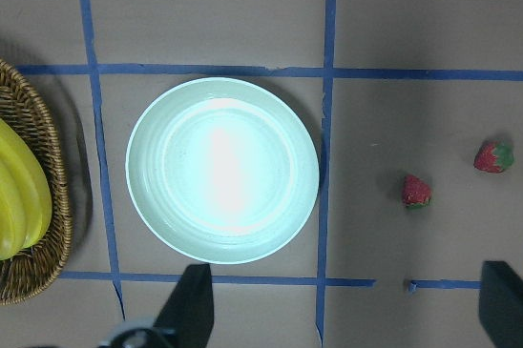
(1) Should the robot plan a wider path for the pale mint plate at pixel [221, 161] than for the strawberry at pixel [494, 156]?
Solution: yes
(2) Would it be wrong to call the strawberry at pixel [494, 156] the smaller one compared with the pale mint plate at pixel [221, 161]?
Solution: no
